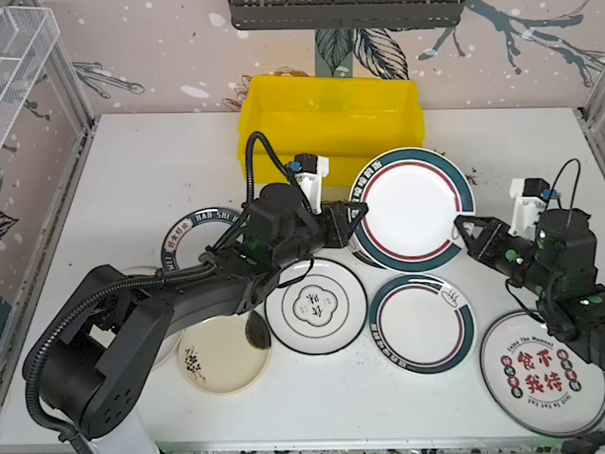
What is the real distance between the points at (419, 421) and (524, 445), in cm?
16.0
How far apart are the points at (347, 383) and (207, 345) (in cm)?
23.8
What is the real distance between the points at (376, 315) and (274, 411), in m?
0.23
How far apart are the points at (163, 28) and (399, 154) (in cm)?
59.3
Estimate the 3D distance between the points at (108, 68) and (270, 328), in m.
0.70
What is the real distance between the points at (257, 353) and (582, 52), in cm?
93.3
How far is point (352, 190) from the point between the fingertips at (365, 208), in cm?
3.8
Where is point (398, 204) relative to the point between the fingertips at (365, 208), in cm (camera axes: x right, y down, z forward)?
5.4, -0.7, 0.3
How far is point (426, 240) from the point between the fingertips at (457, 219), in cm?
5.9
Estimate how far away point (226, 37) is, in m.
1.15
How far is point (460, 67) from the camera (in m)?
1.21
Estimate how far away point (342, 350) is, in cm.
87.1
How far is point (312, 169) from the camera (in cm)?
80.9
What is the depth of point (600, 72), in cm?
121.5
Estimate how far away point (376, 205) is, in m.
0.87
